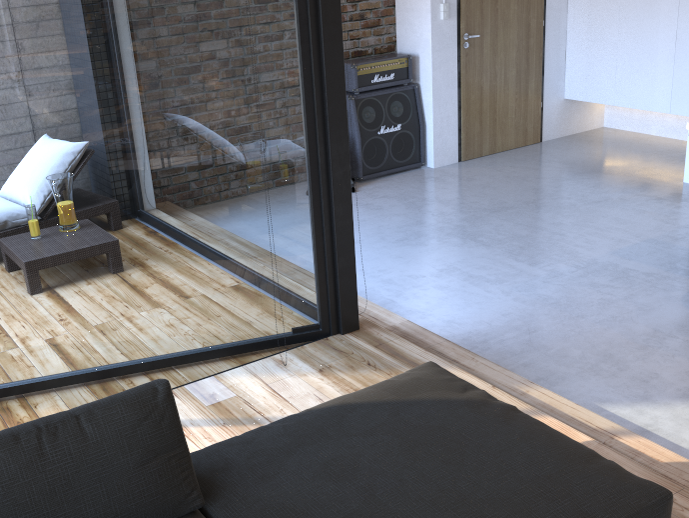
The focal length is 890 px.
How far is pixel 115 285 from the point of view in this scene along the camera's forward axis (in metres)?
3.75

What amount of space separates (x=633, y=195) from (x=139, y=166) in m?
4.14

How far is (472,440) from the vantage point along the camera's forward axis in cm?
248

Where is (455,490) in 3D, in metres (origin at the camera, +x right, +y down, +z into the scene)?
(0.29, 0.60, 2.27)

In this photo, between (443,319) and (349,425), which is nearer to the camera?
(349,425)

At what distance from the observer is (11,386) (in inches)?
147

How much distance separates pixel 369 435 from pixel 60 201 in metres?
1.76

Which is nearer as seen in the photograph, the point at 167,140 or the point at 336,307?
the point at 167,140

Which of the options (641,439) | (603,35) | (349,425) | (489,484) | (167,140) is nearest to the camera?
(489,484)

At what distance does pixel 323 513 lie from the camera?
7.28 ft

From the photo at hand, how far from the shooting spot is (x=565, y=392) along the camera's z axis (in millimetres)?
3878

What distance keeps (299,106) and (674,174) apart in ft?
14.0

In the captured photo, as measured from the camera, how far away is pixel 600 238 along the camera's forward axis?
5.71 m

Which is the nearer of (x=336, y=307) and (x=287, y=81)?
(x=287, y=81)

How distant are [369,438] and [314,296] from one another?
5.15 feet

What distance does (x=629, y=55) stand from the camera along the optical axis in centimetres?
758

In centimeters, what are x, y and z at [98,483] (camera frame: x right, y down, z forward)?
(-60, 54, 211)

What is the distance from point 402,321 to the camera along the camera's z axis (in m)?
4.44

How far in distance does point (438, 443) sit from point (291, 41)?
6.21 feet

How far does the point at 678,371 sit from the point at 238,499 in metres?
2.46

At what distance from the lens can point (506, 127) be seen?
795cm

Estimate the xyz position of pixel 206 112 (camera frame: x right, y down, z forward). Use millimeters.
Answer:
(-565, -596, 3637)

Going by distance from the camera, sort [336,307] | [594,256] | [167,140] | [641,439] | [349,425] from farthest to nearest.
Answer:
[594,256], [336,307], [167,140], [641,439], [349,425]
